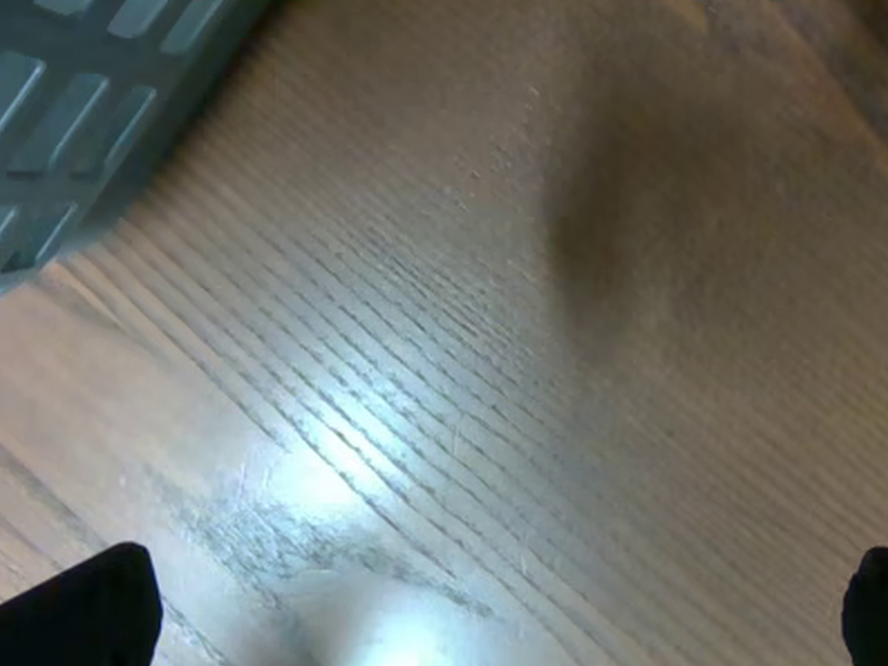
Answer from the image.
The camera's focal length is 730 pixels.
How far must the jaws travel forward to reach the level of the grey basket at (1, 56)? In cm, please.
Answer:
6.5 cm.
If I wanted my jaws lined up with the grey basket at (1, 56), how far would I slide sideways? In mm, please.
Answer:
88 mm left.
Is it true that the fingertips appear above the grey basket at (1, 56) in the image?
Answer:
No.
